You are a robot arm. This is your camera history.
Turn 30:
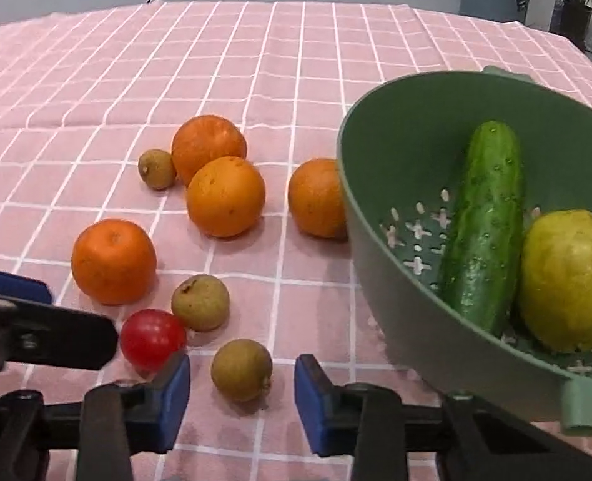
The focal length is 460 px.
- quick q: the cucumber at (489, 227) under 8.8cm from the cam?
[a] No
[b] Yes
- [a] No
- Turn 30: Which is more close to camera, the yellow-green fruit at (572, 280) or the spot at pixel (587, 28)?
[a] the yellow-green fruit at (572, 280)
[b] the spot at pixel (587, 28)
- [a] the yellow-green fruit at (572, 280)
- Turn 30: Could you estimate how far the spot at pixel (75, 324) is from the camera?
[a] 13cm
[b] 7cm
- [a] 13cm
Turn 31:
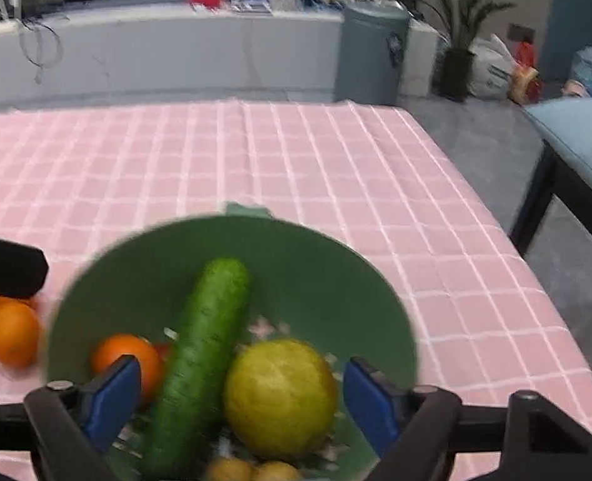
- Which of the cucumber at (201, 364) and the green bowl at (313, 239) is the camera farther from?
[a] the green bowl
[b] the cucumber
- [a] the green bowl
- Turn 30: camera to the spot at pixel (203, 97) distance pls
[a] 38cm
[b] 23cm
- [a] 38cm
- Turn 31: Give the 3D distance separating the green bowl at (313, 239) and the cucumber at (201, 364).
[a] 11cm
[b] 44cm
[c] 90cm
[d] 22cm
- [a] 11cm
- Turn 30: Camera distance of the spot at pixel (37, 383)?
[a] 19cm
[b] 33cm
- [a] 19cm
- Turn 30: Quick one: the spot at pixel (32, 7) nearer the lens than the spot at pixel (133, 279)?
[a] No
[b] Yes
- [a] No
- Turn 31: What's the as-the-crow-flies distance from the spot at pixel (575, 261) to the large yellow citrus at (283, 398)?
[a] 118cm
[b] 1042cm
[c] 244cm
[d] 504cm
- [a] 118cm
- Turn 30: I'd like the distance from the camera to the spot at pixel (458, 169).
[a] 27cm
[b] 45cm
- [a] 27cm
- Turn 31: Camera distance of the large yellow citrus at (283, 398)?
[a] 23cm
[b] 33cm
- [a] 23cm
